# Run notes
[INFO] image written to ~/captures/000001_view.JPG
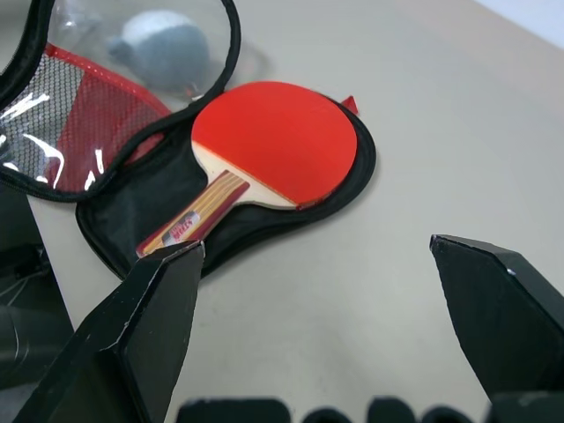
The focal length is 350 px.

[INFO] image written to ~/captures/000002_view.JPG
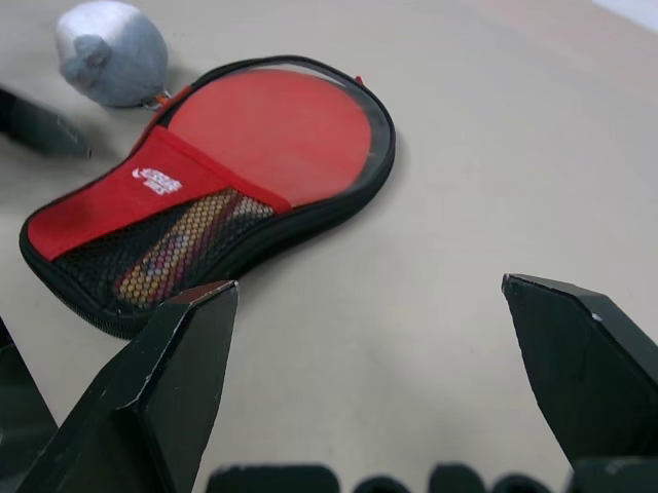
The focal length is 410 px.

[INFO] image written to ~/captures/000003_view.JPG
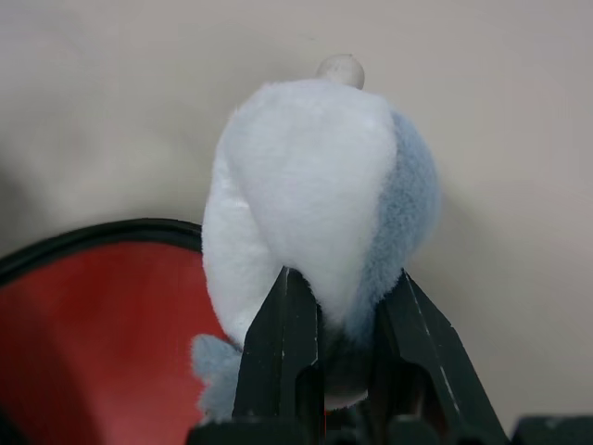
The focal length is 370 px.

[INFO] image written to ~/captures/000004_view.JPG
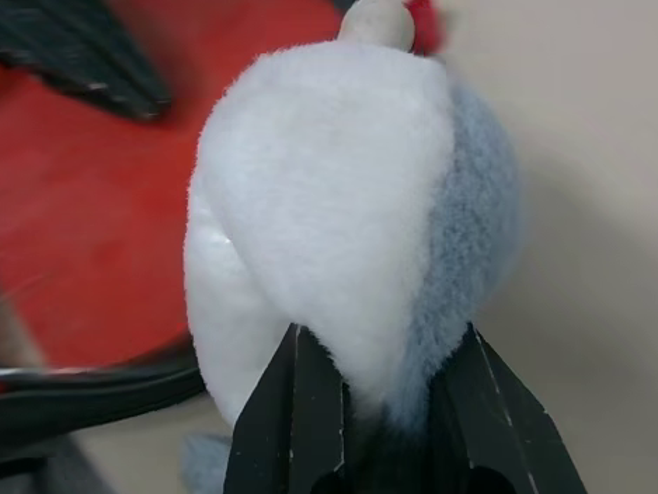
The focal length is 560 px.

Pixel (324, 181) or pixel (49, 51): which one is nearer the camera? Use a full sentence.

Of pixel (324, 181) and pixel (49, 51), the camera is closer to pixel (324, 181).

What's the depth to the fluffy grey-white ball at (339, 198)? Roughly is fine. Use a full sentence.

The distance from the camera to the fluffy grey-white ball at (339, 198) is 70 mm.

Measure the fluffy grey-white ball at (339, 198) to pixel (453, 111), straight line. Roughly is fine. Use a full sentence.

The estimated distance from pixel (453, 111) to the fluffy grey-white ball at (339, 198) is 19 mm.

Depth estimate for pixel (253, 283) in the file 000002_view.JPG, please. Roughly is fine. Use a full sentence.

The depth of pixel (253, 283) in the file 000002_view.JPG is 241 mm.

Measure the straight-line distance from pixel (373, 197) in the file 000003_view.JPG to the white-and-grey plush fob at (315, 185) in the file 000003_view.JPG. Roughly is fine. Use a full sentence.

In the real scene, pixel (373, 197) in the file 000003_view.JPG and the white-and-grey plush fob at (315, 185) in the file 000003_view.JPG are separated by 11 mm, point to point.

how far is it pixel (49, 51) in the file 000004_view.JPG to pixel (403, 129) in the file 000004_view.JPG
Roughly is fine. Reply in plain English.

Straight-line distance, pixel (49, 51) in the file 000004_view.JPG to pixel (403, 129) in the file 000004_view.JPG: 131 mm.

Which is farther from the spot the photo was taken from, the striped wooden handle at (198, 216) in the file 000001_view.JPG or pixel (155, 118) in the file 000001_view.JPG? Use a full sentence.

From the camera's viewpoint, the farther of the striped wooden handle at (198, 216) in the file 000001_view.JPG and pixel (155, 118) in the file 000001_view.JPG is pixel (155, 118) in the file 000001_view.JPG.

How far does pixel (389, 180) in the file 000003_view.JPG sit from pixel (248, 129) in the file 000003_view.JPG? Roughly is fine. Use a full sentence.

The direct distance between pixel (248, 129) in the file 000003_view.JPG and pixel (389, 180) in the file 000003_view.JPG works out to 34 mm.

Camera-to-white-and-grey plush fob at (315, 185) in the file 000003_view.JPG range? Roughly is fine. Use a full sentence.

Along the camera's viewing axis, the white-and-grey plush fob at (315, 185) in the file 000003_view.JPG is 67 mm out.

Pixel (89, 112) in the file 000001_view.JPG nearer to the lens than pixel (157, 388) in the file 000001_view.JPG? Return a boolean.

false

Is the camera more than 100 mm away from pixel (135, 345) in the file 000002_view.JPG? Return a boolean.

false

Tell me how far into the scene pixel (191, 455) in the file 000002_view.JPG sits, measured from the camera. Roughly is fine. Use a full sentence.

The distance from the camera to pixel (191, 455) in the file 000002_view.JPG is 71 mm.

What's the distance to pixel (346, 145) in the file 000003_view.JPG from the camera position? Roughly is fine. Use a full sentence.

From the lens, pixel (346, 145) in the file 000003_view.JPG is about 68 mm away.

